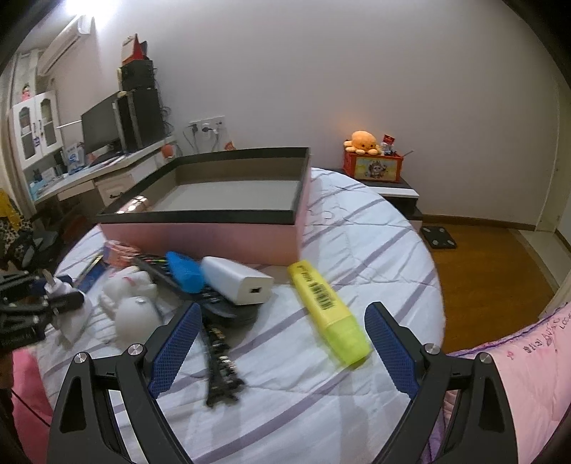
**Question:** which of point (451,217) and the yellow highlighter at (328,307) does the camera see from farther away
**Answer:** point (451,217)

**Question:** Does point (273,252) or point (249,77) sit farther from the camera?
**Answer:** point (249,77)

**Question:** Can you tell how far point (392,174) is from the camera? A rough figure will do.
**Answer:** 110 centimetres

**Question:** closer one? point (195,80) / point (318,368)
**Answer:** point (318,368)

**Question:** Would point (295,382) be more than 8 centimetres from the camera in this shot? Yes or no?
**Answer:** yes

**Question:** How far from point (295,382) is the yellow highlighter at (328,307)? A rough figure will do.
**Answer:** 6 centimetres

